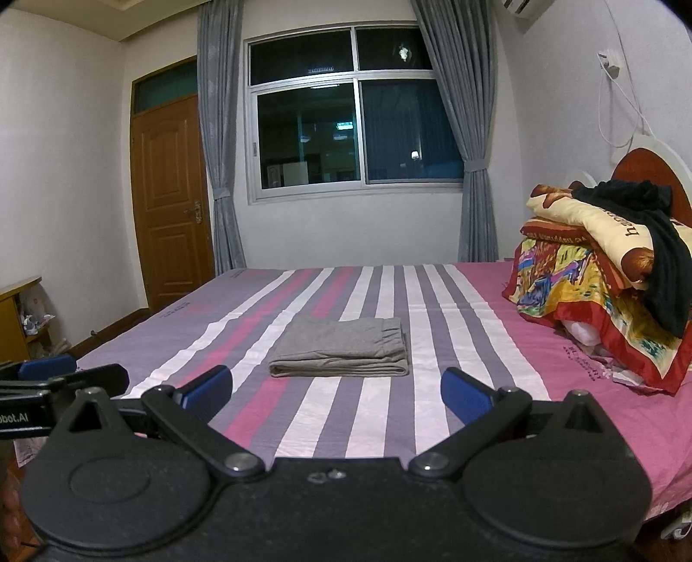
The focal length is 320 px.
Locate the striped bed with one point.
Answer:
[454, 302]

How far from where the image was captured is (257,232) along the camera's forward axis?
7.732 ft

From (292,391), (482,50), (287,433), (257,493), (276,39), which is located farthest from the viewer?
(276,39)

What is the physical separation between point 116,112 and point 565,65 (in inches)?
134.70

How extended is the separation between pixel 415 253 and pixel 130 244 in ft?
8.12

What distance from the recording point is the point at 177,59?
1.97 m

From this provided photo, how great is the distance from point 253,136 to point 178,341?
1.90 m

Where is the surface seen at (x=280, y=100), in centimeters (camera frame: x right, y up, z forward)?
(-47.0, 150.9, 211.4)

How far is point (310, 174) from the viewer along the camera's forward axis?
2.27m

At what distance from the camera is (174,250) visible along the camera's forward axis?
2438 mm

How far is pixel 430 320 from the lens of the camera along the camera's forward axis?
2.888 feet

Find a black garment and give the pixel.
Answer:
(670, 270)

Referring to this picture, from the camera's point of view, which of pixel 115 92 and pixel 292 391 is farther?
pixel 115 92

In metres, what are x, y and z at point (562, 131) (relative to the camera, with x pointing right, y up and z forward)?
(1.245, 0.928, 1.312)

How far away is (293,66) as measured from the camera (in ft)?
6.62

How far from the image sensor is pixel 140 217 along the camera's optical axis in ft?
7.83

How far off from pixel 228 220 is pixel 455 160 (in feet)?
5.68

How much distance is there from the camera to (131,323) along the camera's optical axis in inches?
95.23

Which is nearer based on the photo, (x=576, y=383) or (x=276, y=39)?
(x=576, y=383)
